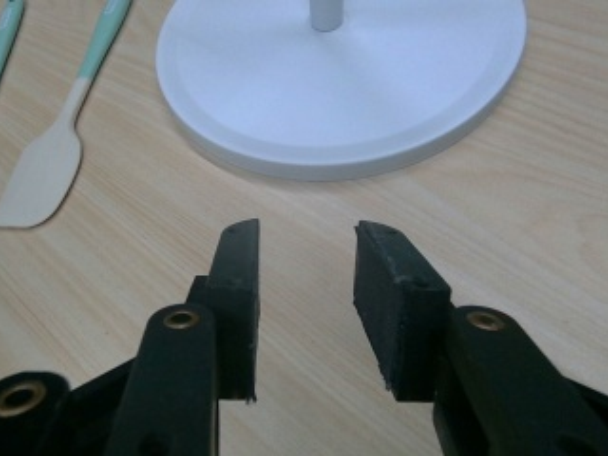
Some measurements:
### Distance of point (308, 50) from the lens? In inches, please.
Approx. 9.2 in

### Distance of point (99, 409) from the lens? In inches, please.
Approx. 2.5 in

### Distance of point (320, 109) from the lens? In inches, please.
Approx. 8.4 in

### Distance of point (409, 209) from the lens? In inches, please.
Approx. 7.6 in

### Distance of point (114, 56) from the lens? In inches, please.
Approx. 10.5 in

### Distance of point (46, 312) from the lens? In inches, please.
Approx. 7.3 in

